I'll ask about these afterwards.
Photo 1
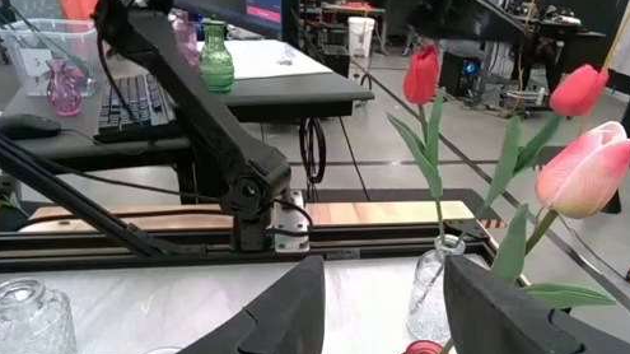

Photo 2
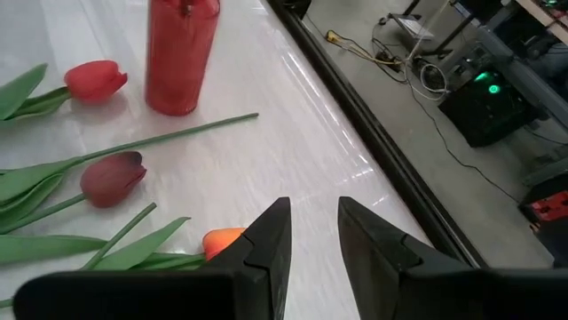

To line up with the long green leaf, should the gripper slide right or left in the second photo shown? Left.
